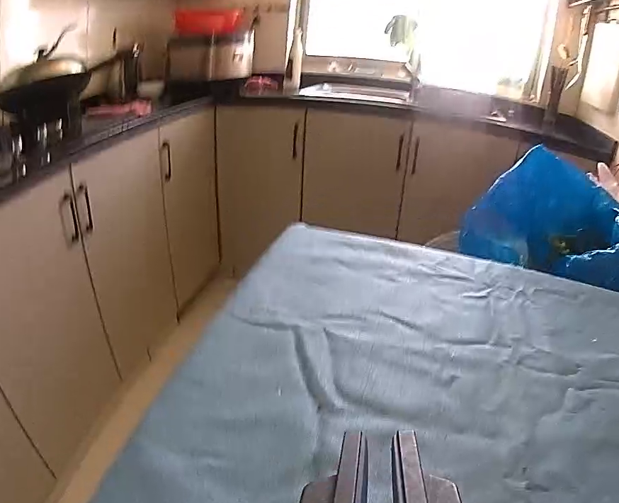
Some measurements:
Compared with the spot at x=204, y=19, is the spot at x=414, y=290 farther from the camera?
nope
the spot at x=190, y=210 further than 200 cm from cam
nope
Estimate the distance from the camera to the blue plastic bag.
Close to 77.7 cm.
